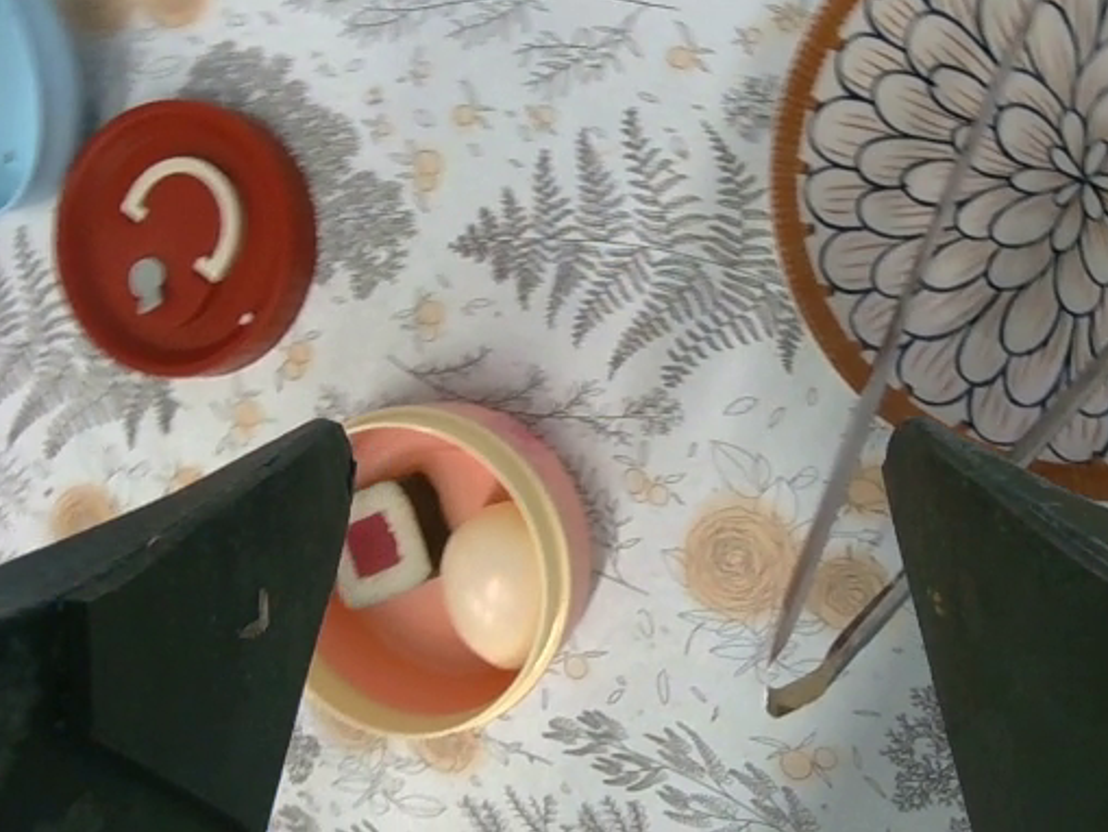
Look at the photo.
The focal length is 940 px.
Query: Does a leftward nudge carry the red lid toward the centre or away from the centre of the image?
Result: Away from the centre.
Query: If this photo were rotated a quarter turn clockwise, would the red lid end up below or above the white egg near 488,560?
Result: Above.
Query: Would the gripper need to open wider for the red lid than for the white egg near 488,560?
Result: Yes.
